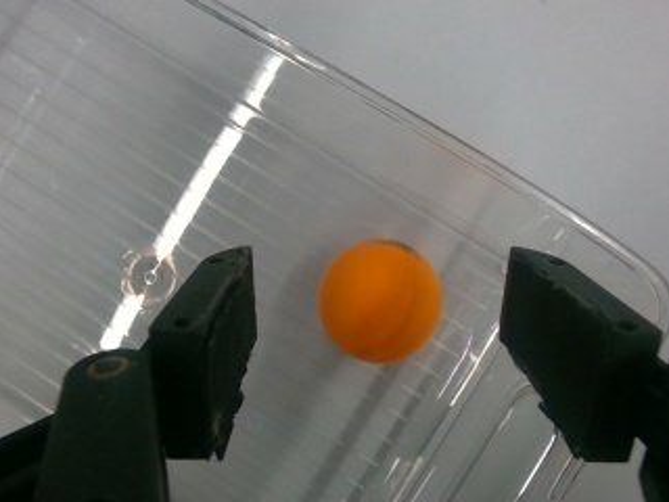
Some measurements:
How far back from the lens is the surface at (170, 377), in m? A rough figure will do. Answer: Estimated at 0.07 m.
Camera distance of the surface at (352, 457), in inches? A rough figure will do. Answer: Close to 7 in.
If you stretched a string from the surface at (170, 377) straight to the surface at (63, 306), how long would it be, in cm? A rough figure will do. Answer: About 14 cm apart.
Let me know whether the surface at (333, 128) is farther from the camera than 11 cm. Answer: yes
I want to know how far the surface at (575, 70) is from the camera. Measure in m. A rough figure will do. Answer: I'd estimate 0.18 m.
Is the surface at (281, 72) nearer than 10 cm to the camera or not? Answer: no
